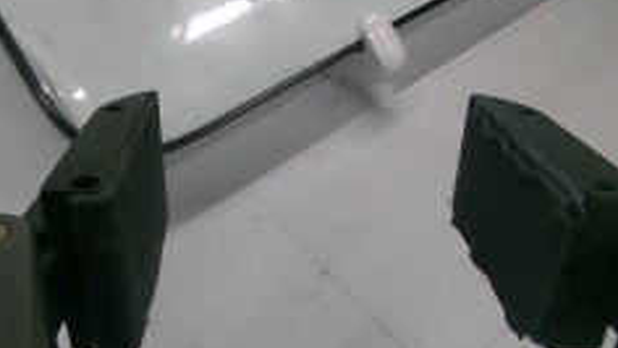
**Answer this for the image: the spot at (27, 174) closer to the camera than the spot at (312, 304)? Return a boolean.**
False

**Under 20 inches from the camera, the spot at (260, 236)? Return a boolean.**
True

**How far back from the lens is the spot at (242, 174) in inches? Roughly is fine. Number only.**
8

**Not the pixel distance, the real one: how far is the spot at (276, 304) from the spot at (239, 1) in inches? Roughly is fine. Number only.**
4

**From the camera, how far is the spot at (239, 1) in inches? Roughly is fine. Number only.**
8

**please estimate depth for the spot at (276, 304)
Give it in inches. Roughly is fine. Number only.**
7

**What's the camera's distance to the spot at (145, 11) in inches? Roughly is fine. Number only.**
7

